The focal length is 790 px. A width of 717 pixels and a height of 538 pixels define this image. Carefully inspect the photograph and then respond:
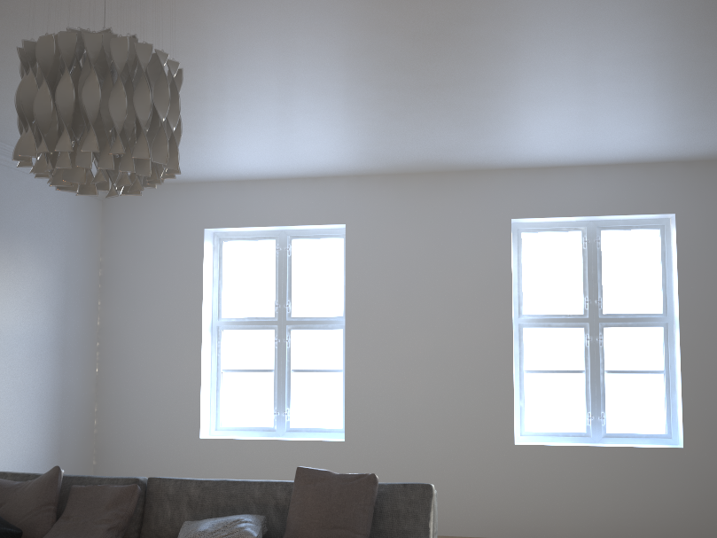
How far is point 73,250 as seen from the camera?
20.8 feet

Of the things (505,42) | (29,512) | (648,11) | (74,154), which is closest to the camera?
(74,154)

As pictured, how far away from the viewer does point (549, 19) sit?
336 centimetres

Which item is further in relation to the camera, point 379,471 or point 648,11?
point 379,471

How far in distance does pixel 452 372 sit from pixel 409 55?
2.90 meters

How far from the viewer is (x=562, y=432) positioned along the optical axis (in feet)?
19.6

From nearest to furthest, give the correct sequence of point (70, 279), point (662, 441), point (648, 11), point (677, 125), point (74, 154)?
point (74, 154)
point (648, 11)
point (677, 125)
point (662, 441)
point (70, 279)

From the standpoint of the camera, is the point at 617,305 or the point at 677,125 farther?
the point at 617,305

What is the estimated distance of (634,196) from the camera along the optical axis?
19.1ft

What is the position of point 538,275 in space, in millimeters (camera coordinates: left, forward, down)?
(-1424, 6174, 49)

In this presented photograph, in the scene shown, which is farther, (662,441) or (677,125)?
(662,441)

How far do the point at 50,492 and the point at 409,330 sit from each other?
9.64ft

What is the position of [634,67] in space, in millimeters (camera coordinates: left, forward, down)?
(-1377, 3897, -1005)

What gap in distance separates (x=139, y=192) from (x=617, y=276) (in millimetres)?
4903

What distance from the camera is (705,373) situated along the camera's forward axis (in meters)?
5.59

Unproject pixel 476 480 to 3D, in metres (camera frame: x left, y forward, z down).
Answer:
(-0.89, 5.86, 1.60)

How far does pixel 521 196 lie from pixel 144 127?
464cm

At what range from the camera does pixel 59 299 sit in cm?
616

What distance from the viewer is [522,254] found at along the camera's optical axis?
6218 millimetres

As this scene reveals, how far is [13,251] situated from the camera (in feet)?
18.5

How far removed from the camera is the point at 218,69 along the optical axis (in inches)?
157

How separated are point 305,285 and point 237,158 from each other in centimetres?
132

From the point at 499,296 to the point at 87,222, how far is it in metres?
3.41
